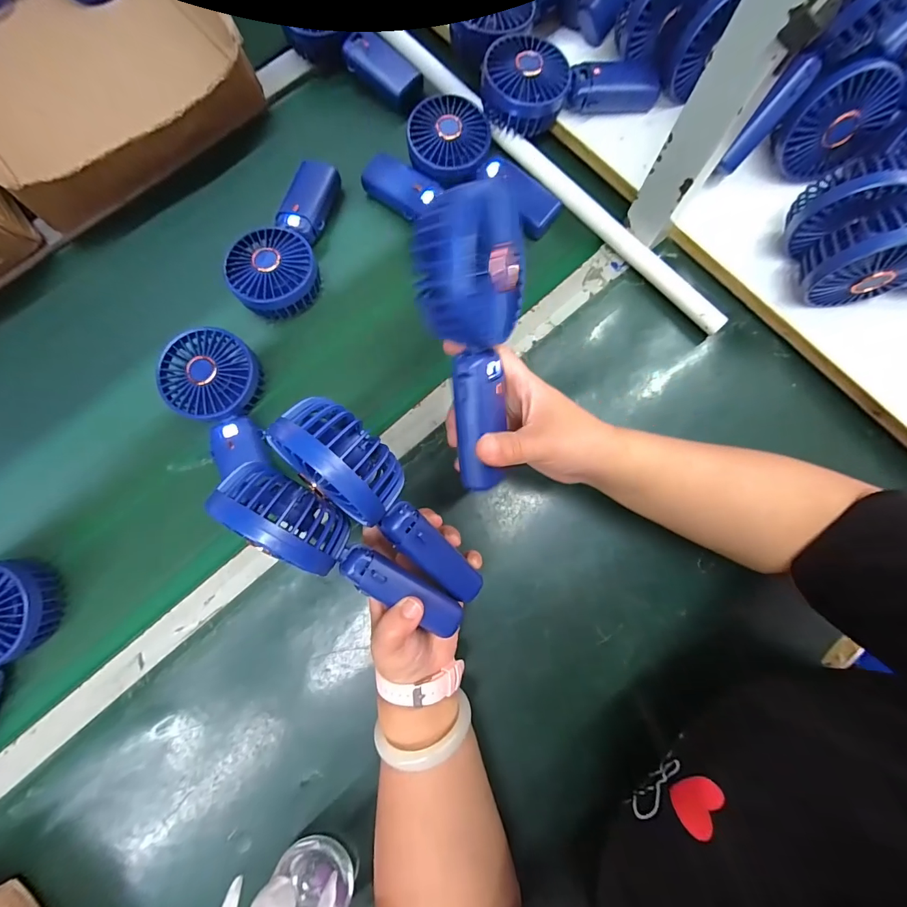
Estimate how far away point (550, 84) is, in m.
0.411
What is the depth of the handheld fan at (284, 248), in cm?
43.0
